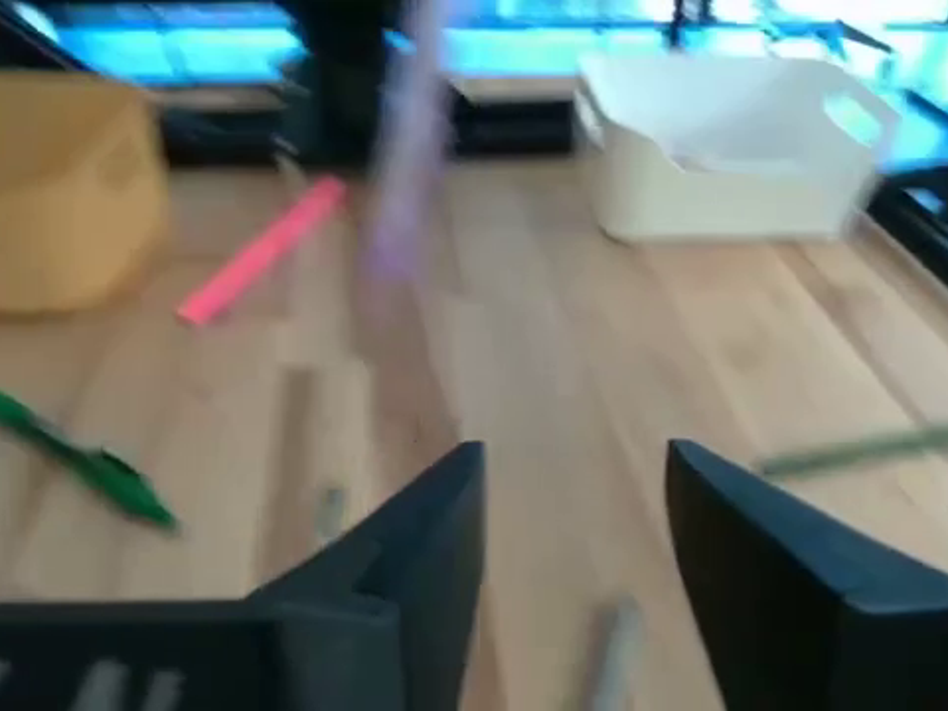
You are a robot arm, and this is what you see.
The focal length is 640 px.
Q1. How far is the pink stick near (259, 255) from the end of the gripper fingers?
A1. 33.5 cm

